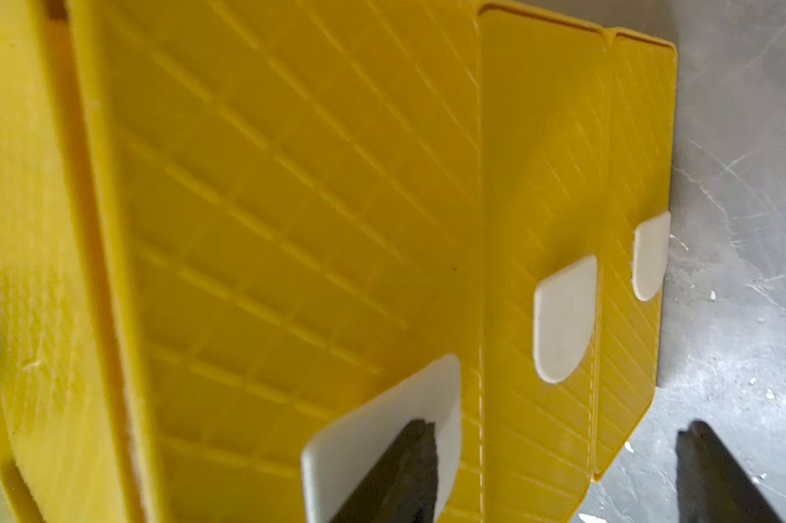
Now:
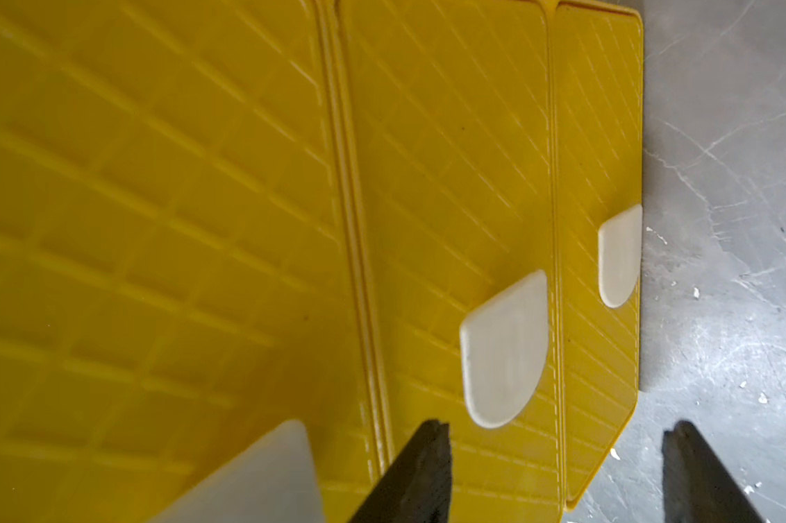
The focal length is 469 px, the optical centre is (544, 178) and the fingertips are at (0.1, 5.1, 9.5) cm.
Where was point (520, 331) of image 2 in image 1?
[575, 304]
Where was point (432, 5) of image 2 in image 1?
[533, 33]
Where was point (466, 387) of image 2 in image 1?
[535, 343]
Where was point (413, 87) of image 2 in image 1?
[513, 94]
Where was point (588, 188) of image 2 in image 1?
[627, 193]
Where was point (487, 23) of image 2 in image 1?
[566, 49]
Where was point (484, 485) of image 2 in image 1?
[535, 437]
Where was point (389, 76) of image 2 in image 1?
[498, 85]
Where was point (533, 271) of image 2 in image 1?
[587, 255]
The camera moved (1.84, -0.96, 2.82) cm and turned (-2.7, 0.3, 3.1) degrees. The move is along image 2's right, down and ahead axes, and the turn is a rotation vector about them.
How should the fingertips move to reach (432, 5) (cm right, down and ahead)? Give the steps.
Same point in image 1: (533, 33)
Lens distortion: small
Corrected for the turn = (533, 33) rotated by (2.7, -0.3, -3.1) degrees = (522, 9)
Shift in x = 522 − 432 = 90 px
Pixels from centre = 522 − 544 = -22 px
Depth = (focal length × move right − pixels from centre × move ahead) / shift = (469 × 1.84 − (-22) × 2.82) / 90 = (862.96 − (-62.04)) / 90 = 925 / 90 = 10.3 cm
Right of the camera ≈ -2.5 cm
Down from the camera ≈ -3.6 cm
Offset = (right, down, depth) − fingertips = (-2.5, -3.6, 10.3) − (0.1, 5.1, 9.5) = (-2.6, -8.7, 0.8) cm
Between the fingers? no
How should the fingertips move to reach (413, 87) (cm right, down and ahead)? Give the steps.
Same point in image 1: (513, 94)
Lens distortion: small
Corrected for the turn = (513, 94) rotated by (2.7, -0.3, -3.1) degrees = (505, 73)
Shift in x = 505 − 413 = 92 px
Pixels from centre = 505 − 544 = -39 px
Depth = (focal length × move right − pixels from centre × move ahead) / shift = (469 × 1.84 − (-39) × 2.82) / 92 = (862.96 − (-109.98)) / 92 = 972.94 / 92 = 10.6 cm
Right of the camera ≈ -3.0 cm
Down from the camera ≈ -1.9 cm
Offset = (right, down, depth) − fingertips = (-3.0, -1.9, 10.6) − (0.1, 5.1, 9.5) = (-3.1, -7.0, 1.1) cm
Between the fingers? no
